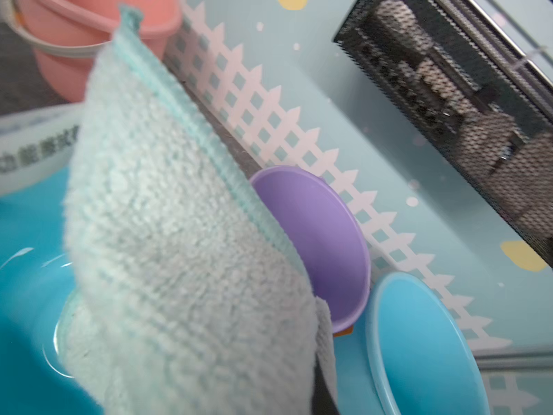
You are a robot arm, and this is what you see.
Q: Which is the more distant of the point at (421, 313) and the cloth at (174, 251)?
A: The point at (421, 313).
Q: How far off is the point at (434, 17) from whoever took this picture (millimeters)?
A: 249 mm.
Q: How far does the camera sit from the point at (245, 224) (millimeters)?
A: 57 mm.
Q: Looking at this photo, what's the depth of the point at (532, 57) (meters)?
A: 0.319 m.
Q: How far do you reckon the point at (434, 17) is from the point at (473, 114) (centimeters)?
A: 10.8 cm.
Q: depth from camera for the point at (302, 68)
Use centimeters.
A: 49.9 cm.
